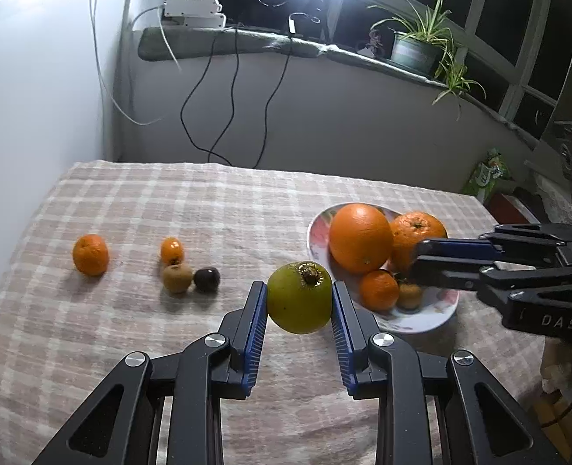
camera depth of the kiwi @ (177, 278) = 21.7 cm
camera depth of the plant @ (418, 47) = 56.3 cm
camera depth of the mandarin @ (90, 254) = 19.8 cm
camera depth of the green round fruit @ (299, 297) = 10.9 cm
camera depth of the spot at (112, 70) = 41.8 cm
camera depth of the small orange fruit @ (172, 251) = 23.7 cm
